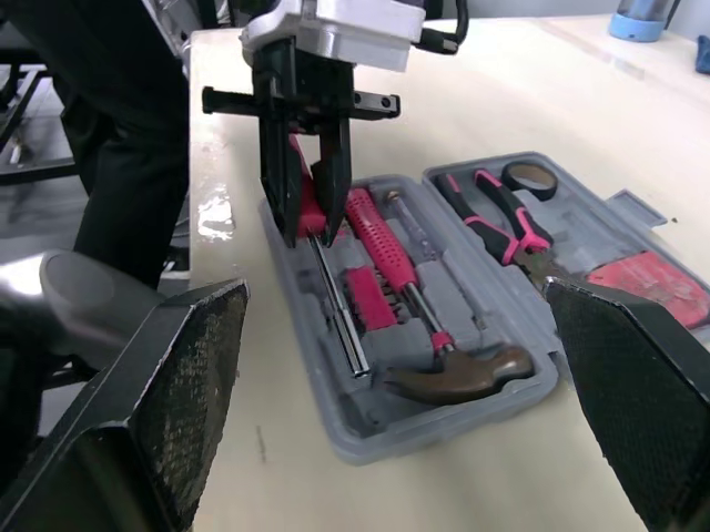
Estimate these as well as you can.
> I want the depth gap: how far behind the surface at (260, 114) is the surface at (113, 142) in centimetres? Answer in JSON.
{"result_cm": 60.2}
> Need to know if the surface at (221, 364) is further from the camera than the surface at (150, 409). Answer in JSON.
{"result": true}
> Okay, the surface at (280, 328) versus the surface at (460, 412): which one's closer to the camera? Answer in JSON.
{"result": "surface at (460, 412)"}
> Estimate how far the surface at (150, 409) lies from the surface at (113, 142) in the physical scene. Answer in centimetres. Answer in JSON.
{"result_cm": 92.3}
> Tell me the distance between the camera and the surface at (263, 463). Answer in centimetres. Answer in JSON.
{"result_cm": 20.7}
